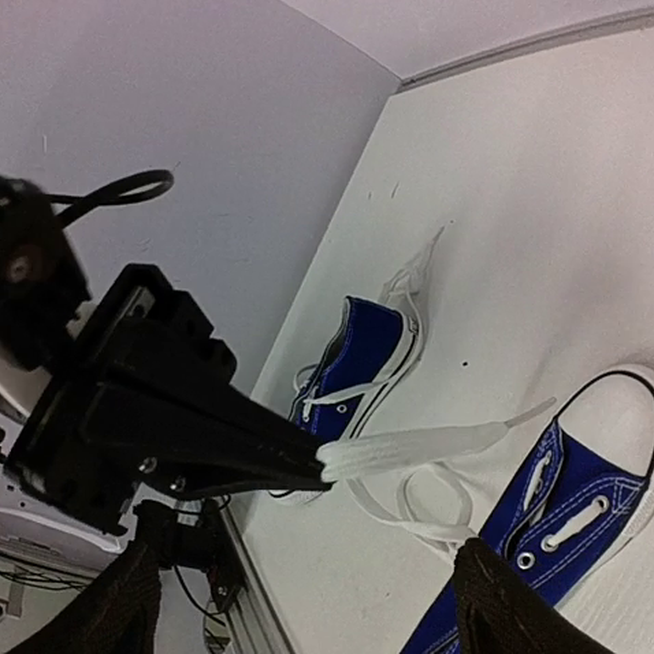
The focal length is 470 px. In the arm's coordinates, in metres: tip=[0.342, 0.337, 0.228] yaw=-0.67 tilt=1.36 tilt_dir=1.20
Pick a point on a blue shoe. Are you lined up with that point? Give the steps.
Blue shoe: pixel (374, 349)
Where the gripper would land if it went straight down: (638, 579)
Offset right in the image: about -0.149 m
Offset up in the image: about 0.251 m
Image right, in the arm's axes = (cos(yaw), sin(yaw)) = (cos(-0.67), sin(-0.67)) = (0.784, -0.621)
Image up, in the arm's axes = (-sin(yaw), cos(yaw)) = (0.621, 0.784)
Move = offset right * image right + offset up * image up = -0.149 * (0.784, -0.621) + 0.251 * (0.621, 0.784) = (0.039, 0.289) m
New position = tip + move = (0.342, 0.337) + (0.039, 0.289) = (0.381, 0.626) m
Distance to move = sqrt(0.039^2 + 0.289^2) = 0.292 m
Lined up (within 0.02 m)? 0.292 >= 0.02, so no
